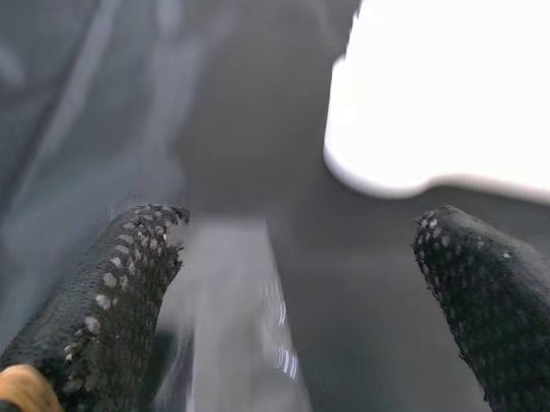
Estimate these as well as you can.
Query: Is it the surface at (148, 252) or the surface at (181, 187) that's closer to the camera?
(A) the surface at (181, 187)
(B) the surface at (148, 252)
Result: B
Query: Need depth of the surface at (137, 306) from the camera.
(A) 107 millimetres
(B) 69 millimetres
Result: B
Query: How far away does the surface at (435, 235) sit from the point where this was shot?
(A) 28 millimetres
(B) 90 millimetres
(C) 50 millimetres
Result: B
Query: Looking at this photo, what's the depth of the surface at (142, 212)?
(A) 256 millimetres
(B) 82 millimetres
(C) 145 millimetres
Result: B
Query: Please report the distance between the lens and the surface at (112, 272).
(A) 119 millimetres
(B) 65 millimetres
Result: B
